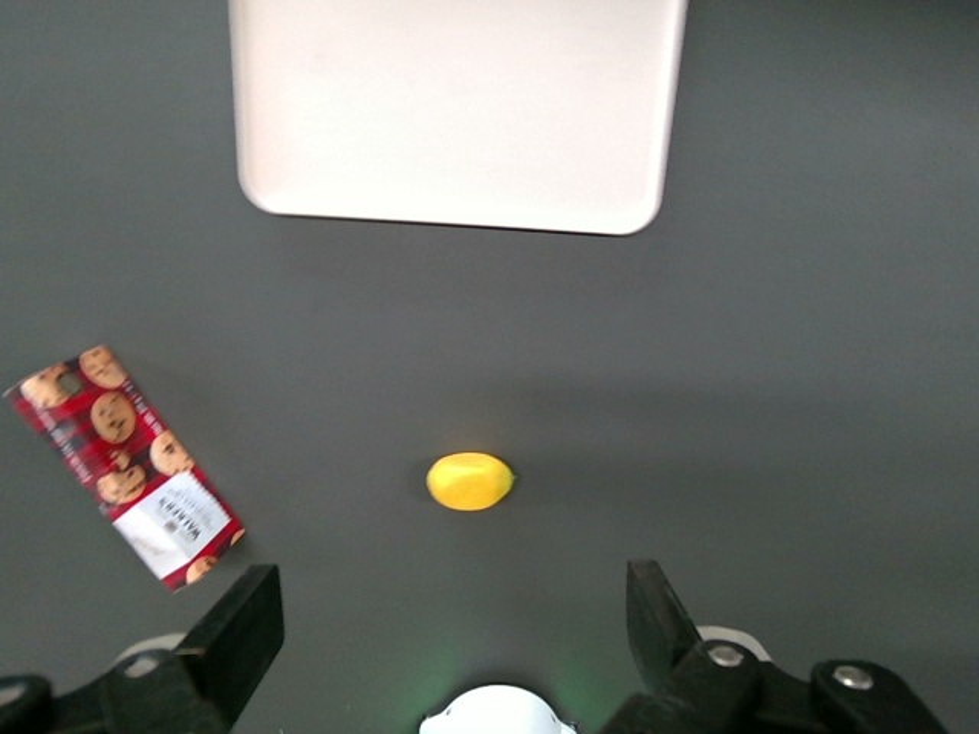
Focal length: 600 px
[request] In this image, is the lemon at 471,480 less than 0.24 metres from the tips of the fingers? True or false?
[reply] False
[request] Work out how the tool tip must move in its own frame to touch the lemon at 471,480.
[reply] Left: 0.007 metres, down: 0.119 metres, forward: 0.403 metres
